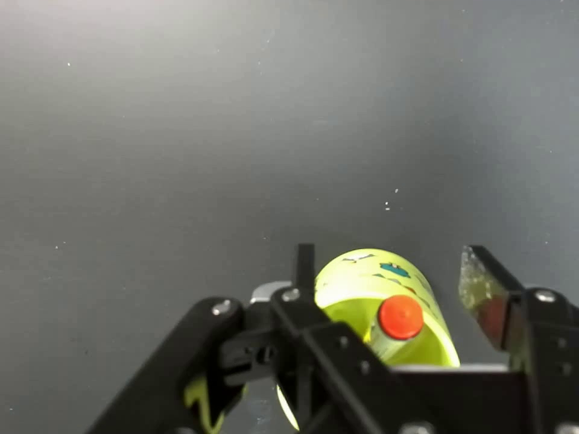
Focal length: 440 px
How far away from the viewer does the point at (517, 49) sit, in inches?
10.0 inches.
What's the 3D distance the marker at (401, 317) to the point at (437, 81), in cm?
16.1 centimetres.
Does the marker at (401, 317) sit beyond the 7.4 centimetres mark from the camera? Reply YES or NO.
YES.
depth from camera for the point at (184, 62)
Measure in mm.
297 millimetres.
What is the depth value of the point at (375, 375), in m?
0.084 metres.
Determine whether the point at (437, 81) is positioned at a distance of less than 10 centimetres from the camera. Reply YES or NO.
NO.
